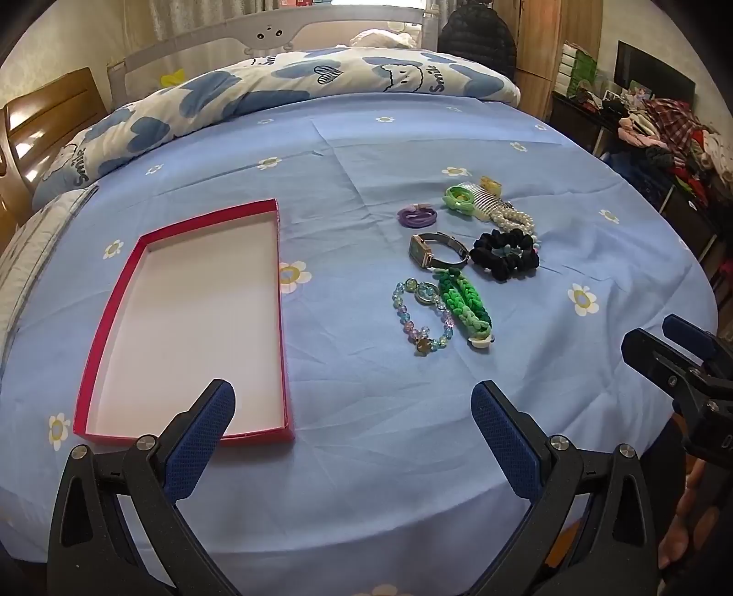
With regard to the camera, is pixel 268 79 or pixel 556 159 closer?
pixel 556 159

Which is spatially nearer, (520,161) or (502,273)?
(502,273)

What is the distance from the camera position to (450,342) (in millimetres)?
225

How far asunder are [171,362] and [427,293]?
0.812 ft

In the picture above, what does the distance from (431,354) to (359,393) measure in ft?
0.216

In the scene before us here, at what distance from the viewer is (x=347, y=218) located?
0.342 meters

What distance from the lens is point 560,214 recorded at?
1.164 feet

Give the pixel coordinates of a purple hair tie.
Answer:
[417, 216]

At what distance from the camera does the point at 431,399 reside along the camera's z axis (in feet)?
0.635

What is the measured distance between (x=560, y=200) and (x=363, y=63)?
791 millimetres

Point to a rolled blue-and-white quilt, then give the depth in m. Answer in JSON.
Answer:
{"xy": [275, 87], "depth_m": 0.656}

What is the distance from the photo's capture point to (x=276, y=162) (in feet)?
1.503

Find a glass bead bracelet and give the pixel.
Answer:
[422, 317]

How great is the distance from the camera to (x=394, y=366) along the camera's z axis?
21.4 cm

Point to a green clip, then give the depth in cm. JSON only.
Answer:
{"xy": [458, 196], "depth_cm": 36.2}

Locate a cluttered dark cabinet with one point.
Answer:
[651, 138]

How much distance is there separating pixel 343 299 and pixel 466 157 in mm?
418

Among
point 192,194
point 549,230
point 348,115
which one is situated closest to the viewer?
point 549,230

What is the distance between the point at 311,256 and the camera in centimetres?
30.0

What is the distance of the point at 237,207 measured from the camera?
0.335 meters

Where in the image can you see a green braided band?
(465, 305)

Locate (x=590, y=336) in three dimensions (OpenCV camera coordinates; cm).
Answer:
(23.9, 3.4, 21.0)

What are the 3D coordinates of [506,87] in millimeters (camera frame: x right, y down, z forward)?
(670, -937, 830)
